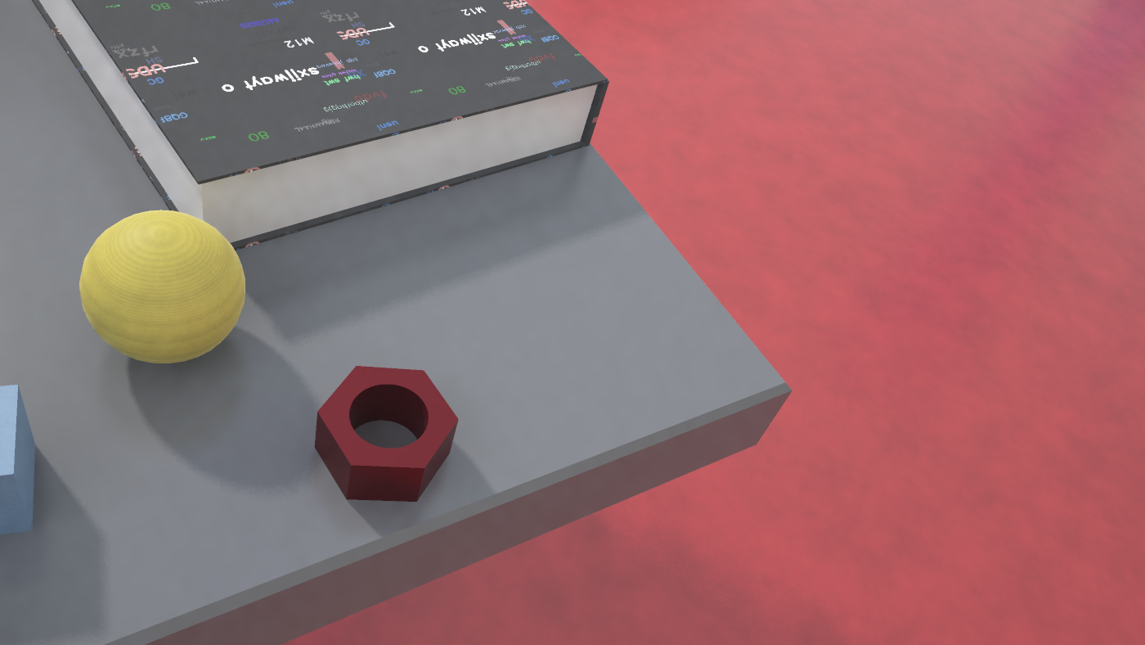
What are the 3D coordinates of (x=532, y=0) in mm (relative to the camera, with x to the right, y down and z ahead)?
(-69, -557, 1670)

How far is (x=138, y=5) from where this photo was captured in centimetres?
25.8

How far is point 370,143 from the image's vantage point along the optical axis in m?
0.249

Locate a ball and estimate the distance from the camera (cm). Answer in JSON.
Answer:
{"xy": [162, 286], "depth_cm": 19.4}

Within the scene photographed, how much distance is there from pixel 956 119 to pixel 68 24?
172.4 cm

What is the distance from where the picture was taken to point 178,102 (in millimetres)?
236

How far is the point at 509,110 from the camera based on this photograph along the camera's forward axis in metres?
0.274

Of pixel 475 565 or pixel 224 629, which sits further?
pixel 475 565

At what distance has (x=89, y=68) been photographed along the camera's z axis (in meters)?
0.268

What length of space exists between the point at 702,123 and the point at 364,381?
1.399 m

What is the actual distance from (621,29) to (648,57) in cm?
8.5

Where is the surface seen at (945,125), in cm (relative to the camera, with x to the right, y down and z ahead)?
(66.8, -35.2, 172.8)

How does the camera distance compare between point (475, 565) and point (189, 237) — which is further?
point (475, 565)

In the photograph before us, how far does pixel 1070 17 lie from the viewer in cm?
218.9

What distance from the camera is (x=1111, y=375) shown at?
137.2cm

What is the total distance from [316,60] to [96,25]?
0.180 ft

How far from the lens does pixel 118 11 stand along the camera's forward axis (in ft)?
0.833

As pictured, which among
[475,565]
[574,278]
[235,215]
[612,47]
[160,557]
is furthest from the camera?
[612,47]
